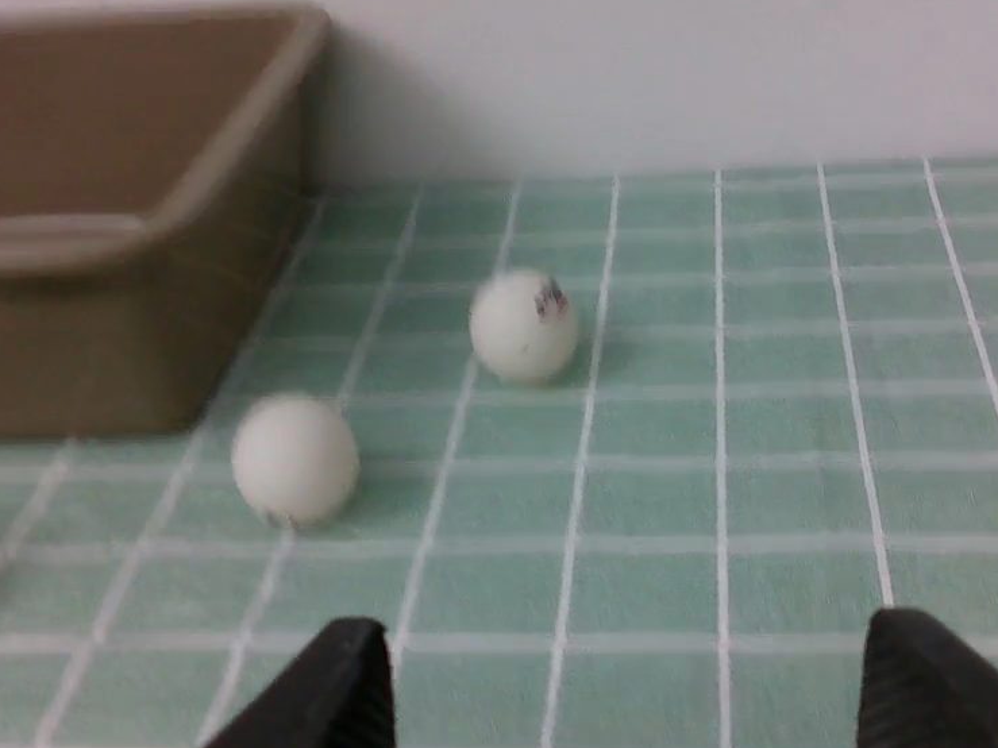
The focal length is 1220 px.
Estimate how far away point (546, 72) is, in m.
0.566
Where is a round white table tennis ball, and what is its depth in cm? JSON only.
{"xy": [523, 320], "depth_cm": 43.3}
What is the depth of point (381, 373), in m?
0.471
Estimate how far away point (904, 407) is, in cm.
42.6
